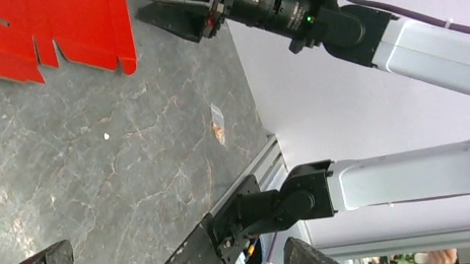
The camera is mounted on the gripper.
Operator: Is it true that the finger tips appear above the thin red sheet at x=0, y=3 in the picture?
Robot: No.
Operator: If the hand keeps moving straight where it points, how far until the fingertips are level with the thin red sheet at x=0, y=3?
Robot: It's 239 mm.
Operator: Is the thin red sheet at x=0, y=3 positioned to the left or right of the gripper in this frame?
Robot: Left, that's it.
